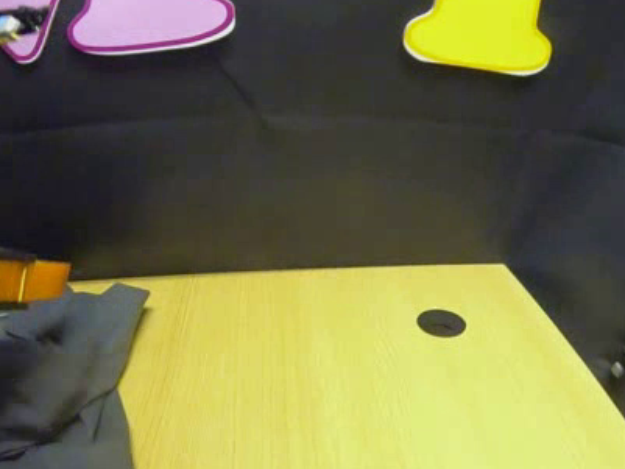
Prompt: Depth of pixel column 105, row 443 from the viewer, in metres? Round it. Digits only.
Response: 0.34

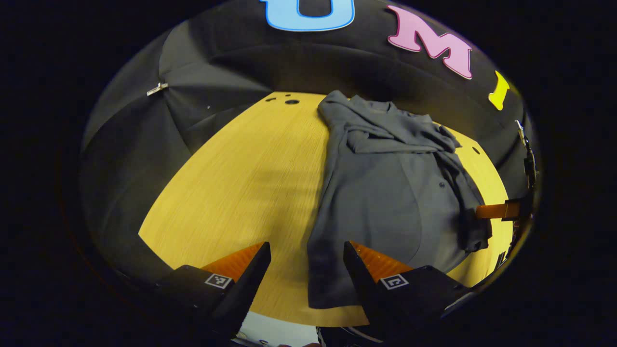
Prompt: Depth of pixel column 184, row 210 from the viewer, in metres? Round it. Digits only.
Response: 0.19

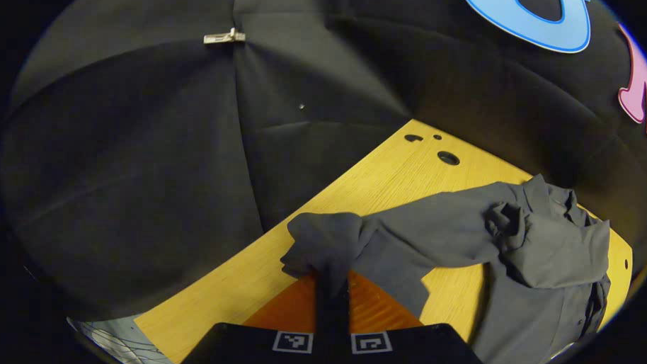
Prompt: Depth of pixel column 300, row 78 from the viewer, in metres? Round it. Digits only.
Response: 0.51

